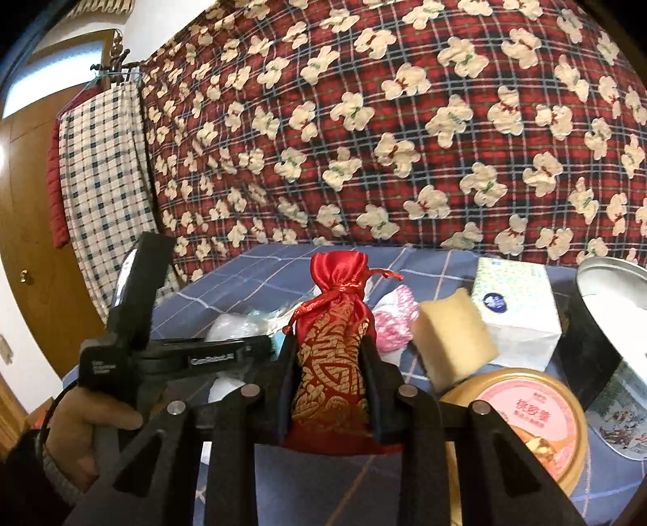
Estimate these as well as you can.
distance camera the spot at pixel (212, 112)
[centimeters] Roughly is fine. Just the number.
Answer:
47
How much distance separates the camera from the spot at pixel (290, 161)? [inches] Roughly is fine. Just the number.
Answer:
18
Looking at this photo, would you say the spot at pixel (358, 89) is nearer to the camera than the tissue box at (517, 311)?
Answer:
No
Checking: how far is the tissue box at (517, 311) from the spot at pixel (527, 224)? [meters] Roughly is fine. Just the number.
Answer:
0.25
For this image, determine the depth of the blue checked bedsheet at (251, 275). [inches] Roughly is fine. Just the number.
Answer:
18
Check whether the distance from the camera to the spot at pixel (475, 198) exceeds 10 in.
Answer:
Yes
